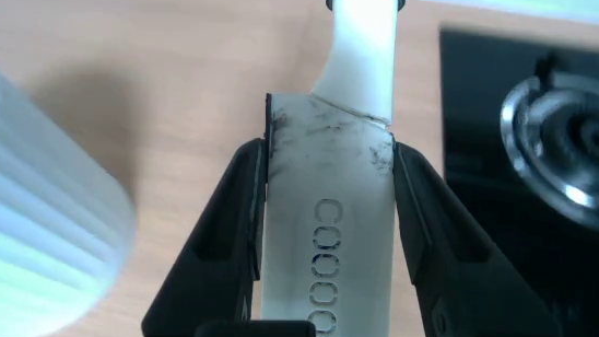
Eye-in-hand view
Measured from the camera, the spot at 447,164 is 0.43 meters away.
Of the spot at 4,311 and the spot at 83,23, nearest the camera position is the spot at 4,311.
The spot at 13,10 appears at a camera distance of 0.56 meters.
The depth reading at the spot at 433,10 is 0.57 meters.
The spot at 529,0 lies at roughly 0.54 meters from the camera.
